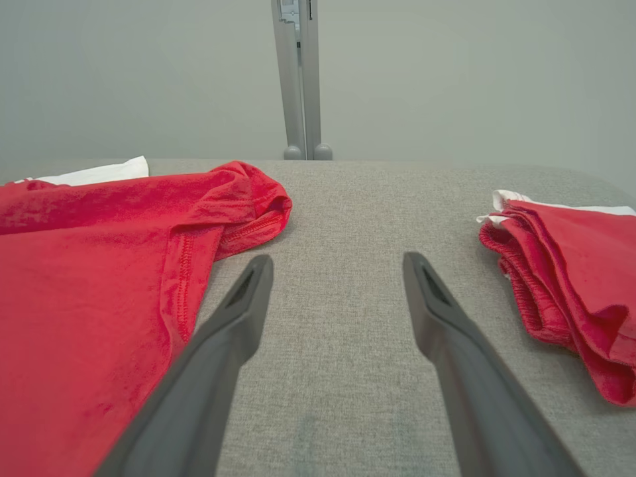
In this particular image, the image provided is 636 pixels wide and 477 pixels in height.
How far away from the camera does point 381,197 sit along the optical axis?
0.317 metres

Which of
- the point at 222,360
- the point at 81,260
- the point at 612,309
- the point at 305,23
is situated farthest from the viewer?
the point at 305,23

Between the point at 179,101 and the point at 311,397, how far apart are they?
0.613 meters

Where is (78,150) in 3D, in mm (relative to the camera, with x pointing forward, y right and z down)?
(679, -502, -186)

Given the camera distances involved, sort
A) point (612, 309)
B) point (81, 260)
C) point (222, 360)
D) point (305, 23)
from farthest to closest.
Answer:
point (305, 23)
point (81, 260)
point (612, 309)
point (222, 360)

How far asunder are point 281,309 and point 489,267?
0.160m

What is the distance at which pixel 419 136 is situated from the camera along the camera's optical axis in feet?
2.104

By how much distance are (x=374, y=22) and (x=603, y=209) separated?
0.444m

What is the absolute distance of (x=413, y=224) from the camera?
282 millimetres

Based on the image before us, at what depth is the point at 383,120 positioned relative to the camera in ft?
2.057

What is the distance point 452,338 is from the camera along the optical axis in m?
0.076

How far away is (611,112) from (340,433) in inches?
30.45

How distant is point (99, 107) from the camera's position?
0.622 metres

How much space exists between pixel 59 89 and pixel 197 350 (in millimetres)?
762

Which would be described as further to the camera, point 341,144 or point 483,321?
point 341,144

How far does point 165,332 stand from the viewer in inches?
7.53

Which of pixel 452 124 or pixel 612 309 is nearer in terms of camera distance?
pixel 612 309

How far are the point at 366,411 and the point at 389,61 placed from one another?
565mm

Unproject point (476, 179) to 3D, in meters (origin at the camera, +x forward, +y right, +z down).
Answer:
(0.348, 0.172, -0.064)

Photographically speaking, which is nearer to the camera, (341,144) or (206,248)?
(206,248)

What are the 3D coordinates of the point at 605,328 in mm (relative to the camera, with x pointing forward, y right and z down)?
(161, 148, 47)

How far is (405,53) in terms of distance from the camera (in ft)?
1.800

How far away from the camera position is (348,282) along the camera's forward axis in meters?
0.233
